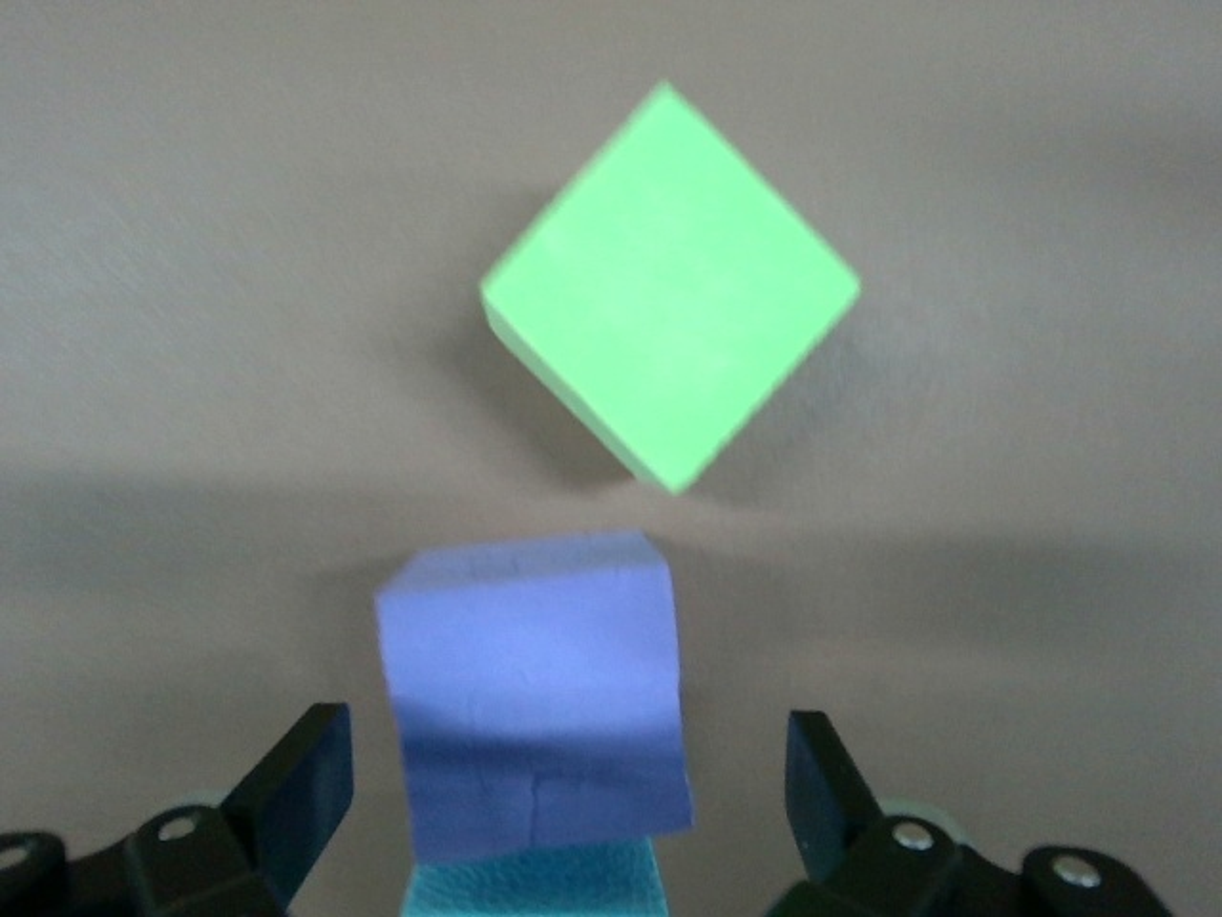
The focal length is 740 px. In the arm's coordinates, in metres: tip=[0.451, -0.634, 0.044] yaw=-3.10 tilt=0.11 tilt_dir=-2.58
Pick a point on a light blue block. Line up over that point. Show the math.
Light blue block: pixel (537, 891)
Where the gripper would land: (570, 746)
Offset right in the image ≈ -0.008 m
Offset up in the image ≈ -0.017 m
Image right, in the arm's axes = (cos(yaw), sin(yaw)) = (cos(-3.10), sin(-3.10)) = (-0.999, -0.042)
Image up, in the arm's axes = (-sin(yaw), cos(yaw)) = (0.042, -0.999)
Move = offset right · image right + offset up · image up = -0.008 · (-0.999, -0.042) + (-0.017) · (0.042, -0.999) = (0.007, 0.017) m
Goal = tip + move = (0.451, -0.634) + (0.007, 0.017) = (0.458, -0.617) m
Distance to move = √(0.007² + 0.017²) = 0.018 m
Already lined up (within 0.02 m)? 0.018 < 0.02, so yes
